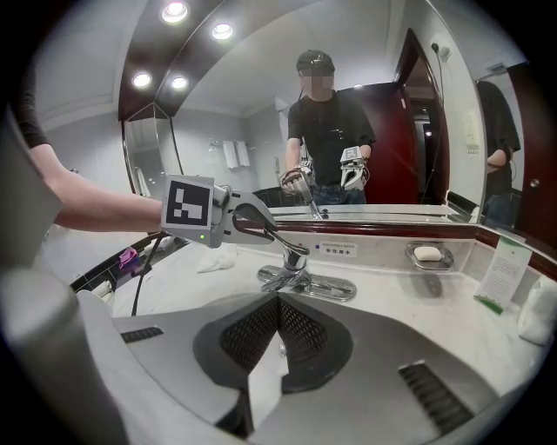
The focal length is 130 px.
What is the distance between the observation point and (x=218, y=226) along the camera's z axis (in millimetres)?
194

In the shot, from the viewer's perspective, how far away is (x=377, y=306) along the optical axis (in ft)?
0.669

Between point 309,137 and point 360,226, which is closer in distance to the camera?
point 360,226

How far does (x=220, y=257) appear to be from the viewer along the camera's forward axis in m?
0.452

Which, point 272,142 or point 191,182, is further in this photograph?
point 272,142

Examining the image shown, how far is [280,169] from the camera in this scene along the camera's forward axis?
1.803 metres

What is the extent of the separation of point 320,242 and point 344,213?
1.370 ft

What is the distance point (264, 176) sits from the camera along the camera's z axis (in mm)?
1951

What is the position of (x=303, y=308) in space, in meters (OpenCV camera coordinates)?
(0.016, 0.058, 0.081)

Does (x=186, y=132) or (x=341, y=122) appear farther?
(x=186, y=132)

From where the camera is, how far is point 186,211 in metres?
0.139

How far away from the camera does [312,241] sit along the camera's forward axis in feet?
1.179

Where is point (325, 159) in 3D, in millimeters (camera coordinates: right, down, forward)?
(308, -449, 809)

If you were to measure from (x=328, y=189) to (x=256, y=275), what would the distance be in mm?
791

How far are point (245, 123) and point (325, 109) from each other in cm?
153.7

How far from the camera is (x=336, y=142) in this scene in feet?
2.384

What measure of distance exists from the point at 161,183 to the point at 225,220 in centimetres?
147.7

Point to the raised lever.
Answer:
(277, 234)
